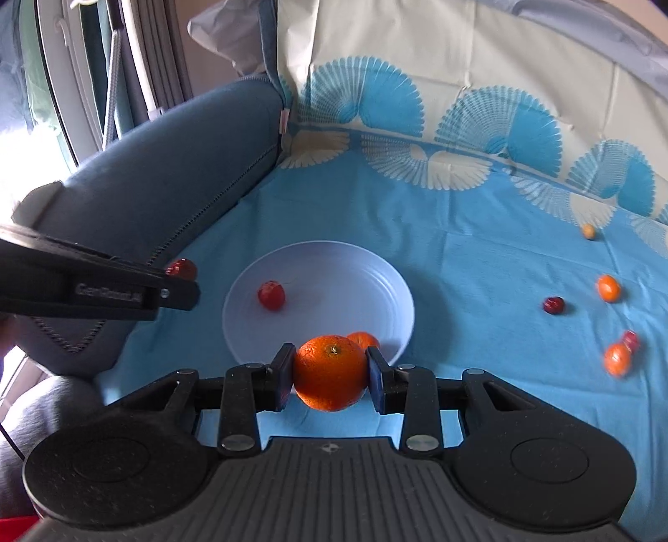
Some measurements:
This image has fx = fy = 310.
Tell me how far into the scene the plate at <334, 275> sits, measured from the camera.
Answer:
14.5 in
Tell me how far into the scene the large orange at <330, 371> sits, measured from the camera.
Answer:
4.8 in
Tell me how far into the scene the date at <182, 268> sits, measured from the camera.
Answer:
7.3 in
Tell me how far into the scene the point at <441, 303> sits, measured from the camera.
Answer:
13.6 in
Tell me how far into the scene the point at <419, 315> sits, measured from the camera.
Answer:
13.2 in
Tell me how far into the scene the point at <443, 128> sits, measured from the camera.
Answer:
21.0 in
